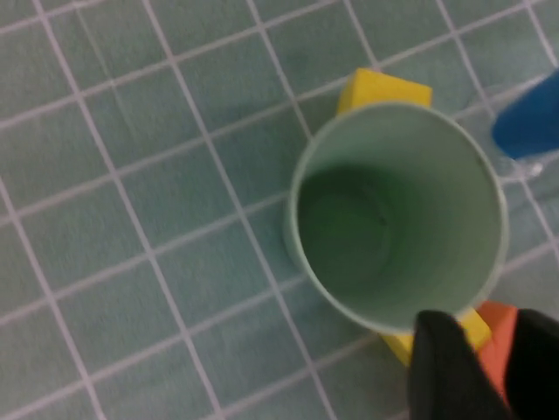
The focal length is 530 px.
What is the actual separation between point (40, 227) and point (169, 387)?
10.7cm

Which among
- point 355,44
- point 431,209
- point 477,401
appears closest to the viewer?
point 477,401

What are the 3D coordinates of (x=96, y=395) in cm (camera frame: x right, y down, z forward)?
(-9.3, 8.9, 26.8)

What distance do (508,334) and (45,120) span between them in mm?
258

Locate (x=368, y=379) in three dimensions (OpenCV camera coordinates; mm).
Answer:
(46, 88, 288)

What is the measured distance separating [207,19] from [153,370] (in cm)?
19.9

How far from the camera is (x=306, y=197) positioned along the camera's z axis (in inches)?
11.22

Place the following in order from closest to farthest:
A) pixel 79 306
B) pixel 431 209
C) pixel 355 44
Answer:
pixel 431 209
pixel 79 306
pixel 355 44

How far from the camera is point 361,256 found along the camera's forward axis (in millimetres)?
287

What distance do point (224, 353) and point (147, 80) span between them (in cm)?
15.7

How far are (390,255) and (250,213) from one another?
0.262ft

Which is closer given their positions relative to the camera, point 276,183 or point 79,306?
point 79,306

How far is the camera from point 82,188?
285 mm

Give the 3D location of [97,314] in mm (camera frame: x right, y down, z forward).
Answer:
(-95, 50, 275)

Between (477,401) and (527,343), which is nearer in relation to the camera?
(477,401)

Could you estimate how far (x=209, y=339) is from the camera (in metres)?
0.28

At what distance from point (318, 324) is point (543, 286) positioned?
13.4 centimetres

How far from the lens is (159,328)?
0.28 meters

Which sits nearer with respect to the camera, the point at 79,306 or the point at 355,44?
the point at 79,306

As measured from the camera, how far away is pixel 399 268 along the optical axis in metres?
0.27

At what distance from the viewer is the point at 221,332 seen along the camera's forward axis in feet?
0.92

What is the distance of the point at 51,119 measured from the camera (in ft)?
0.95

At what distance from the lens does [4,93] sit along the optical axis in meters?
0.29
